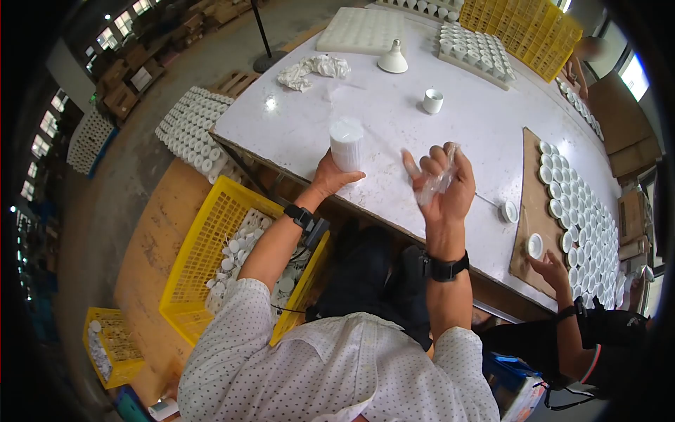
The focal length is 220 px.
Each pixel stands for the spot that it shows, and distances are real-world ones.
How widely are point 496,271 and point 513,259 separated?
0.076 metres

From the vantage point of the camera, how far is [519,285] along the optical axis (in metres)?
0.426

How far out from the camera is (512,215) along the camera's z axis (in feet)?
1.586

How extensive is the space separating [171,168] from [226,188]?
39.51 inches

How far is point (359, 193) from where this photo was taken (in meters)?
0.521

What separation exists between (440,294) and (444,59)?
0.943 m

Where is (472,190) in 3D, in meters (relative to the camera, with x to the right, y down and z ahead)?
(0.165, -0.021, 0.238)

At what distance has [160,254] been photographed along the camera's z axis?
3.631 ft

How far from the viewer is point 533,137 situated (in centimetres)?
58.1

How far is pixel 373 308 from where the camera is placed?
0.494m

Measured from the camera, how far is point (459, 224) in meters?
0.268

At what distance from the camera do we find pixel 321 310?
0.519 metres

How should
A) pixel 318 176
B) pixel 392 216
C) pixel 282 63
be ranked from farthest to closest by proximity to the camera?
1. pixel 282 63
2. pixel 392 216
3. pixel 318 176

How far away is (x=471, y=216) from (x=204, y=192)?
5.290ft

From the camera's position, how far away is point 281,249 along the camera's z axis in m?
0.380

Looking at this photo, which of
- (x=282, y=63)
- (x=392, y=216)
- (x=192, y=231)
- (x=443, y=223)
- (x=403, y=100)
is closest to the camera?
(x=443, y=223)

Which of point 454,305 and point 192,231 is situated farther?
point 192,231

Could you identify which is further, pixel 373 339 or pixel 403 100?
pixel 403 100

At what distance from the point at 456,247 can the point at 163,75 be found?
3.696 m

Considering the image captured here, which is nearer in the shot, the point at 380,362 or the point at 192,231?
the point at 380,362

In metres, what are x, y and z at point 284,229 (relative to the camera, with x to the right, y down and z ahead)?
(-0.106, 0.040, 0.387)

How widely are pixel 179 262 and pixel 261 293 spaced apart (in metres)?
0.793

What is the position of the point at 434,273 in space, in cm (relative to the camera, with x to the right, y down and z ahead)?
(14.1, 10.1, 29.8)
